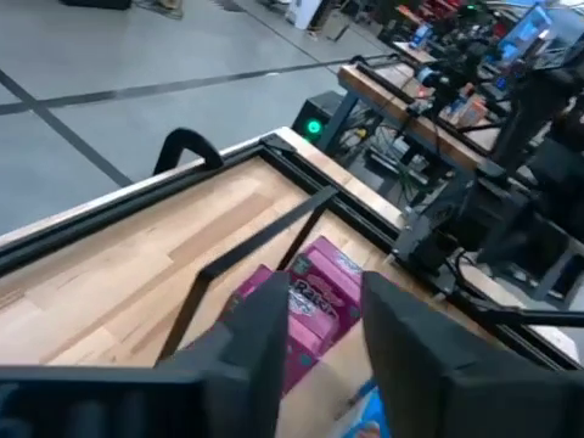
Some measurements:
[INFO] dist the surface at x=71, y=243 to the surface at x=13, y=89: 2100 millimeters.
[INFO] the surface at x=470, y=201 camera distance: 605 millimeters.
[INFO] depth of the surface at x=464, y=91: 1833 millimeters.
[INFO] camera range to the surface at x=71, y=243: 432 millimeters.
[INFO] dist the surface at x=337, y=118 to the surface at x=257, y=228: 1332 millimeters.
[INFO] distance camera to the surface at x=337, y=118: 1821 millimeters.
[INFO] foreground pick, the surface at x=291, y=354 vs the surface at x=13, y=89: The surface at x=291, y=354.
[INFO] depth reading for the surface at x=257, y=228: 605 millimeters.
